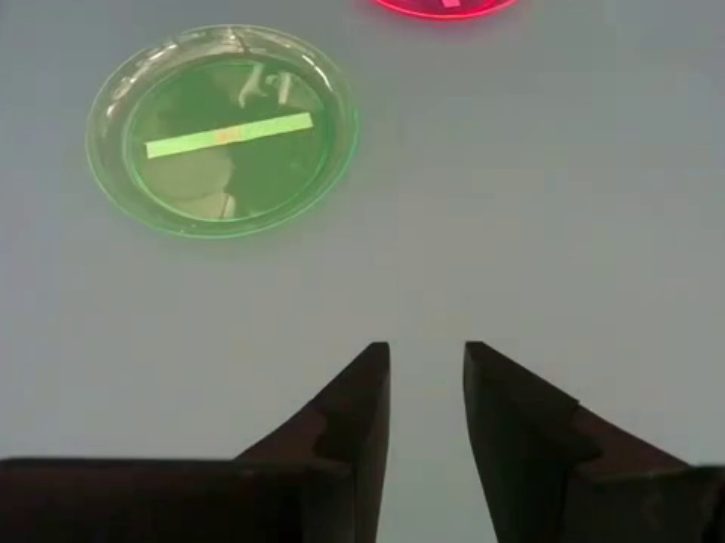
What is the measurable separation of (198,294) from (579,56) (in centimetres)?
29.5

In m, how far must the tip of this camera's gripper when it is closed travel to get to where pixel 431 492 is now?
0.142

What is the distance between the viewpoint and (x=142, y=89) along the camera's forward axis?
31.0cm

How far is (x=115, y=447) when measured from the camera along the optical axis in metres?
0.227

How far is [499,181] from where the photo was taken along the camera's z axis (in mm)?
291

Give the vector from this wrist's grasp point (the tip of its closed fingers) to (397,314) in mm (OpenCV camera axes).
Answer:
(5, 2, 147)

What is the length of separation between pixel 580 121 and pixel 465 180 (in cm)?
9.2

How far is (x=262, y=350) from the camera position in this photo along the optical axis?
247 mm

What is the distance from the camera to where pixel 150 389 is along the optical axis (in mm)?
238

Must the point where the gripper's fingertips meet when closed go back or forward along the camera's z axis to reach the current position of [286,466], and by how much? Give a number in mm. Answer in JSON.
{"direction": "back", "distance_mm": 74}

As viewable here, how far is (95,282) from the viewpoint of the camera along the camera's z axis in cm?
25.9

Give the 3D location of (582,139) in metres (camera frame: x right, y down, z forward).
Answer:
(0.139, -0.084, 0.305)

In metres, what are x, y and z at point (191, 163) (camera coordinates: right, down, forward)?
(-0.100, -0.063, 0.289)

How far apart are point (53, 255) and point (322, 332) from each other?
15.0 cm

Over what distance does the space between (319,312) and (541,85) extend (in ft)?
0.700

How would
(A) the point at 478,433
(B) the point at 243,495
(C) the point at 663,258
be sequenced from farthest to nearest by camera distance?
(C) the point at 663,258, (A) the point at 478,433, (B) the point at 243,495

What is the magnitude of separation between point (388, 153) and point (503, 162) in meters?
0.070

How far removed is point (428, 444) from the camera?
23.1 centimetres

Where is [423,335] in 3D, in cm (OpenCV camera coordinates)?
(3.2, 3.3, 25.2)

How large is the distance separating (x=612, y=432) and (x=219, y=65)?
323mm

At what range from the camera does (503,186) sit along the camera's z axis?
0.289 m

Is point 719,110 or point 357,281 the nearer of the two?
point 357,281

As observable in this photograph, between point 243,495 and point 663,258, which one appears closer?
point 243,495

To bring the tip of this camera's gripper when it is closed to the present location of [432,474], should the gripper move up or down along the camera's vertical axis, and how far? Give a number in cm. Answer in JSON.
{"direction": "down", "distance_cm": 7.5}

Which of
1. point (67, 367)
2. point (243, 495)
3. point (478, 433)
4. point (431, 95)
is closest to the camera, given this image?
point (243, 495)

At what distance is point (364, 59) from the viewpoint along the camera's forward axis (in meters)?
0.325

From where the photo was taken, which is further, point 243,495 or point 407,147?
point 407,147
